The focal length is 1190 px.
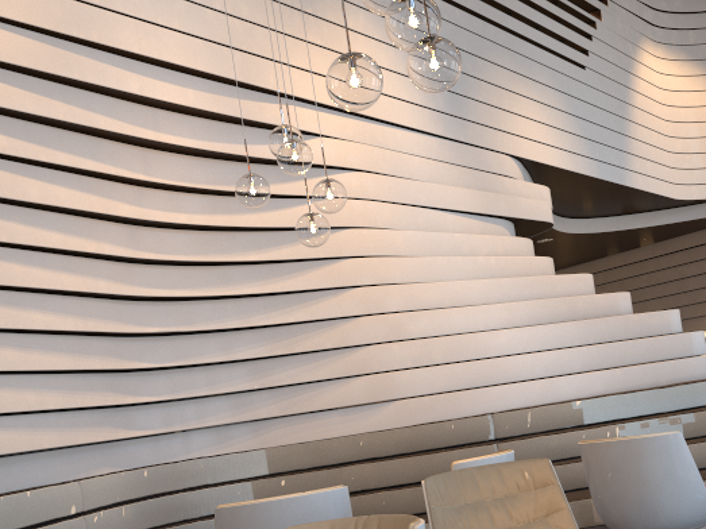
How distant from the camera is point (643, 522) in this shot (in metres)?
5.17

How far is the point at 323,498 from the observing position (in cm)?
465

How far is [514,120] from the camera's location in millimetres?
9831

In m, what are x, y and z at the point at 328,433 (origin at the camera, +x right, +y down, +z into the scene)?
(-0.15, 1.03, 7.21)

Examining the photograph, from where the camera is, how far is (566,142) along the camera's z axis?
10.8 metres

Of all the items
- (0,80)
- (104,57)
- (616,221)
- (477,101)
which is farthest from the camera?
(616,221)

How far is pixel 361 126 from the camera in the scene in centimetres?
768

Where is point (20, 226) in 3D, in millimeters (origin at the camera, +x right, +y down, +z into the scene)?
(-1456, -161, 5333)

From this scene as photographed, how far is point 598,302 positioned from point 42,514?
174 inches

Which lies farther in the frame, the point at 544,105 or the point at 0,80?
the point at 544,105

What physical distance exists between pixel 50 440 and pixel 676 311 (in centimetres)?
478

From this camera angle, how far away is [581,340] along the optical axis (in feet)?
26.4

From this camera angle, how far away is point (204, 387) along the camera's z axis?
6.89 m

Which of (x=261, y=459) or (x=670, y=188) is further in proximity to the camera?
(x=670, y=188)

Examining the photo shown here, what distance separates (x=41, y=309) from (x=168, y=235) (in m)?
1.09

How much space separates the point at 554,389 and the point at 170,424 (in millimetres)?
2516

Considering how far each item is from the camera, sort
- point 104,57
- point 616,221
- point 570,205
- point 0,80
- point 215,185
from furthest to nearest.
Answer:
point 616,221
point 570,205
point 215,185
point 104,57
point 0,80

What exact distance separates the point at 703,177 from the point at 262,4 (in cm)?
841

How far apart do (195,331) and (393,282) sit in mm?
1392

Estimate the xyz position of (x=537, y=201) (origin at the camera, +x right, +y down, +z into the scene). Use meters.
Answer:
(1.49, -0.49, 9.69)

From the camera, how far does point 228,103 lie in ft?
21.5

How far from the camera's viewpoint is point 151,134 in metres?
6.07

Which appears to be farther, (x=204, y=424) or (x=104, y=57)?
(x=204, y=424)
